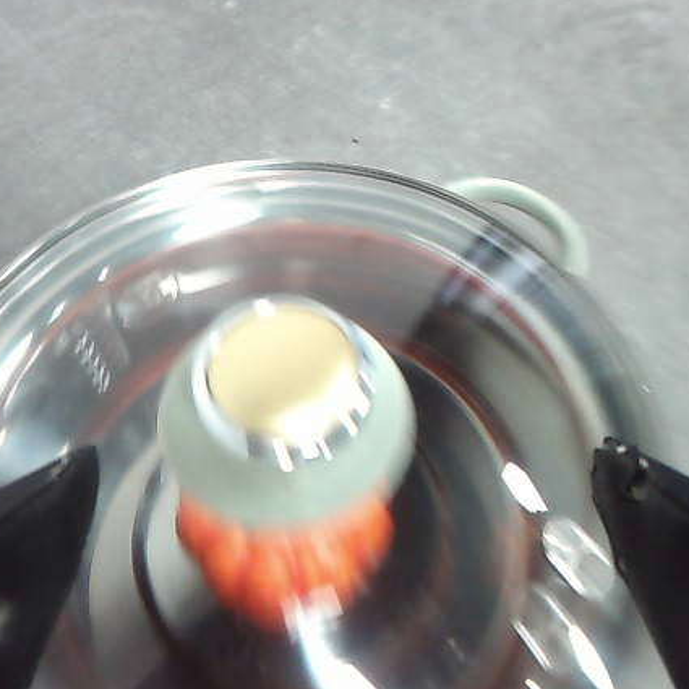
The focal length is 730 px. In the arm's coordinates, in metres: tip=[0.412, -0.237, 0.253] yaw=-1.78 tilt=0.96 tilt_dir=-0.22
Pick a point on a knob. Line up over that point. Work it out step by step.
Knob: at (284, 389)
Spot straight below the gripper: (345, 662)
Offset right in the picture ≈ -0.015 m
Offset up in the picture ≈ 0.038 m
Picture right, in the arm's axes = (cos(yaw), sin(yaw)) = (cos(-1.78), sin(-1.78)) = (-0.208, -0.978)
Picture up, in the arm's axes = (-sin(yaw), cos(yaw)) = (0.978, -0.208)
Move = offset right · picture right + offset up · picture up = -0.015 · (-0.208, -0.978) + 0.038 · (0.978, -0.208) = (0.040, 0.007) m
New position = tip + move = (0.412, -0.237) + (0.040, 0.007) = (0.452, -0.230) m
Distance to move = √(0.040² + 0.007²) = 0.041 m
Lined up already (within 0.02 m)? 0.041 ≥ 0.02, so no
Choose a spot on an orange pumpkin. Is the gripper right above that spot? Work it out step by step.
Orange pumpkin: at (281, 558)
Spot straight below the gripper: (345, 662)
Offset right in the picture ≈ -0.022 m
Offset up in the picture ≈ 0.022 m
Picture right, in the arm's axes = (cos(yaw), sin(yaw)) = (cos(-1.78), sin(-1.78)) = (-0.208, -0.978)
Picture up, in the arm's axes = (-sin(yaw), cos(yaw)) = (0.978, -0.208)
Move = offset right · picture right + offset up · picture up = -0.022 · (-0.208, -0.978) + 0.022 · (0.978, -0.208) = (0.026, 0.017) m
New position = tip + move = (0.412, -0.237) + (0.026, 0.017) = (0.438, -0.220) m
Distance to move = √(0.026² + 0.017²) = 0.031 m
Lined up (within 0.02 m)? 0.031 ≥ 0.02, so no
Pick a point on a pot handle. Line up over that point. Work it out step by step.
Pot handle: at (530, 211)
Spot straight below the gripper: (345, 662)
Offset right in the picture ≈ 0.077 m
Offset up in the picture ≈ 0.155 m
Picture right, in the arm's axes = (cos(yaw), sin(yaw)) = (cos(-1.78), sin(-1.78)) = (-0.208, -0.978)
Picture up, in the arm's axes = (-sin(yaw), cos(yaw)) = (0.978, -0.208)
Move = offset right · picture right + offset up · picture up = 0.077 · (-0.208, -0.978) + 0.155 · (0.978, -0.208) = (0.136, -0.108) m
New position = tip + move = (0.412, -0.237) + (0.136, -0.108) = (0.548, -0.345) m
Distance to move = √(0.136² + (-0.108)²) = 0.174 m
Lined up already (within 0.02 m)? 0.174 ≥ 0.02, so no
